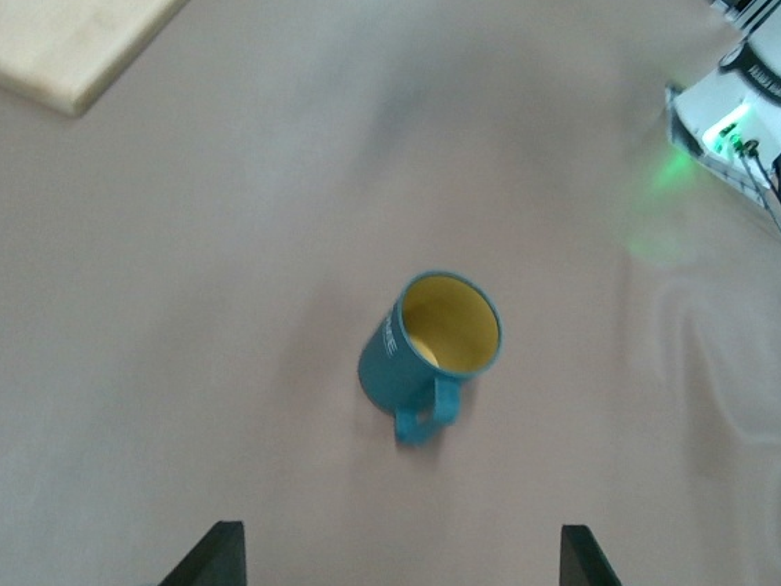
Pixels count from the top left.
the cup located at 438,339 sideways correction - Right 1.0 cm
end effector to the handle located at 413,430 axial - 23.0 cm
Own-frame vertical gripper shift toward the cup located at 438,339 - Up
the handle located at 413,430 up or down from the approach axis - Down
